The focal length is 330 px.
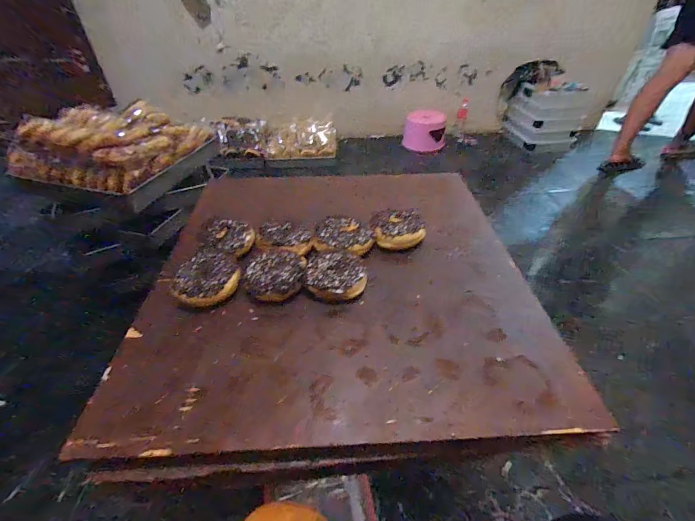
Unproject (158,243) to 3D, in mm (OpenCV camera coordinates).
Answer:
(-555, -49, 967)

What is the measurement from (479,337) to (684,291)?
1.20 m

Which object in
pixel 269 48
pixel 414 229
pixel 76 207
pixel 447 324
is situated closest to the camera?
pixel 447 324

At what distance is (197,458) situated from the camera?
344 mm

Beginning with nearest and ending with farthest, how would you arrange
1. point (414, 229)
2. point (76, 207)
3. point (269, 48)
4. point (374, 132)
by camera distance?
point (414, 229)
point (76, 207)
point (269, 48)
point (374, 132)

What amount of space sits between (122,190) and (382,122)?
169.8 cm

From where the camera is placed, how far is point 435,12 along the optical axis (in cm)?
186.7

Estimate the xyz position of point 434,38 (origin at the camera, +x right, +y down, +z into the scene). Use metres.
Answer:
(0.514, -1.308, 1.937)

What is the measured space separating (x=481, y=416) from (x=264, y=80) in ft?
7.04

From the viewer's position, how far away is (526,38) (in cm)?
189.7

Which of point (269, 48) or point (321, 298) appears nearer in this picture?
point (321, 298)

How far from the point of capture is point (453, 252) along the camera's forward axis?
560 mm

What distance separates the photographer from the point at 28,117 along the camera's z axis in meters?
0.80

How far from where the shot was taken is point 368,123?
84.11 inches

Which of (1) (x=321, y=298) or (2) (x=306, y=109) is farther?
(2) (x=306, y=109)

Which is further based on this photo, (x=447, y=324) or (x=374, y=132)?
(x=374, y=132)

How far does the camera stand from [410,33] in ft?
6.27

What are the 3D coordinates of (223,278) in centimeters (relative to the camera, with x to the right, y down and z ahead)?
(-18.2, 2.6, 48.2)

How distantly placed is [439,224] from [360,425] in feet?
1.30

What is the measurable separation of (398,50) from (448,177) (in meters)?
1.61

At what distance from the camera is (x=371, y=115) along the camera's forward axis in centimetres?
210.7

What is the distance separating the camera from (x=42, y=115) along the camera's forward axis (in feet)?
2.73

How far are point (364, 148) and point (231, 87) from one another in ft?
2.90
